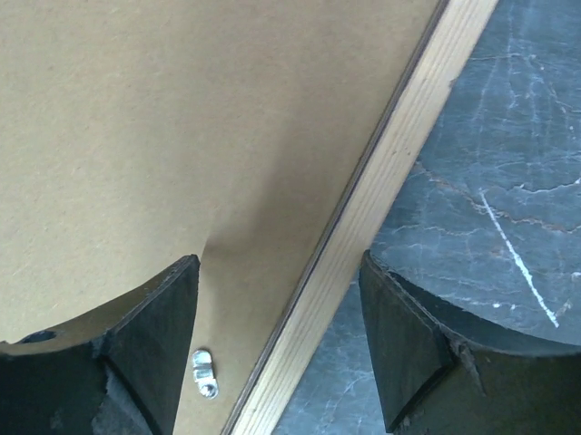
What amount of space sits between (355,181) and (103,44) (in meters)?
0.111

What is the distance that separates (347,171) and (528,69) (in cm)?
8.3

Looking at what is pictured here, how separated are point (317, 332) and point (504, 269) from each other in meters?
0.084

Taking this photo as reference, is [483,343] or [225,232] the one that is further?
[225,232]

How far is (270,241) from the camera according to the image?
0.523 feet

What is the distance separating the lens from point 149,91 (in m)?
0.152

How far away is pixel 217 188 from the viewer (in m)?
0.156

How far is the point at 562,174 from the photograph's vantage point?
16.1 centimetres

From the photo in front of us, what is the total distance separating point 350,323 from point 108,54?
148mm

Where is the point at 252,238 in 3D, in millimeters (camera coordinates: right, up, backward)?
(-15, -9, -159)

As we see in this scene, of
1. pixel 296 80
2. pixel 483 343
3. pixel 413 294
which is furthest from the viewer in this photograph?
pixel 296 80

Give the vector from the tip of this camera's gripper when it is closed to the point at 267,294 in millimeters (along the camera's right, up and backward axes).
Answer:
(-5, -15, -14)

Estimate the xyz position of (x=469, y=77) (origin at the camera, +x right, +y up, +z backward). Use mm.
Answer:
(71, 56, -157)

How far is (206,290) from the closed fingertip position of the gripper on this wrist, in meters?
0.035

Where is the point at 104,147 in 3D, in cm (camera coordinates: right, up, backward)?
(-7.5, 2.8, -15.7)

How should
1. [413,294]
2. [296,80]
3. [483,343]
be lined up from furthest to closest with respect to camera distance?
[296,80], [413,294], [483,343]

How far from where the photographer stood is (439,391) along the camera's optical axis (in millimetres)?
73

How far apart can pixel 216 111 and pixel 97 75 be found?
49 millimetres

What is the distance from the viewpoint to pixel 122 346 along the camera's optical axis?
0.248 feet

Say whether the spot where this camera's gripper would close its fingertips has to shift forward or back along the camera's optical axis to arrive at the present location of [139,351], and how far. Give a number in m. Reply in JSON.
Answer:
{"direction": "back", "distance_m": 0.065}

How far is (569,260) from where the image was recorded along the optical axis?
166 millimetres

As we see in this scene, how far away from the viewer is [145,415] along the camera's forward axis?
0.089 meters

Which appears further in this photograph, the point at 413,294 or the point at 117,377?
the point at 413,294

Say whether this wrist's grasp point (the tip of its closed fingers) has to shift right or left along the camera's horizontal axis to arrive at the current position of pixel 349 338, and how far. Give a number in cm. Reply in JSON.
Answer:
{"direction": "right", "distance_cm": 3.1}

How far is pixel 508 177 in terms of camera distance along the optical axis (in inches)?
6.37

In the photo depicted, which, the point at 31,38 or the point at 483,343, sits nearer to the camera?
the point at 483,343

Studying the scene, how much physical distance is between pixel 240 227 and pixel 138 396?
8.3 cm
